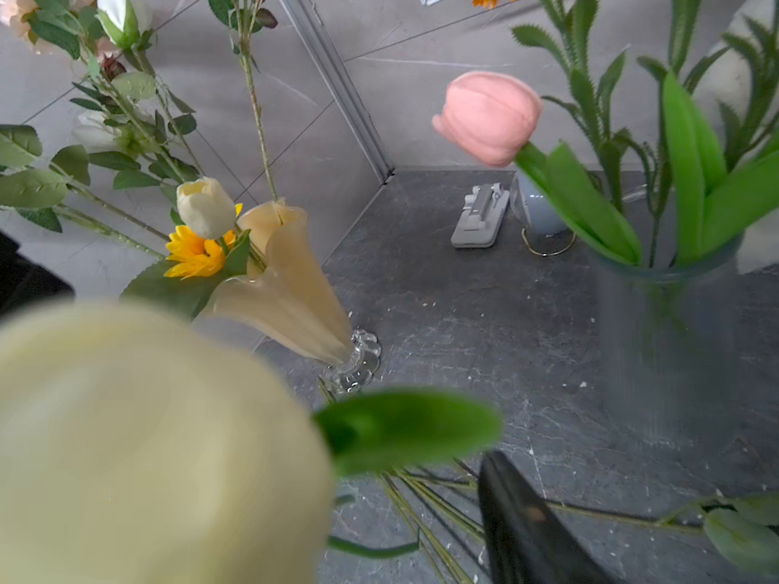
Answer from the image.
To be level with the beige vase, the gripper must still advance 25 cm.
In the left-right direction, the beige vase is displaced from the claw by 9 cm left.
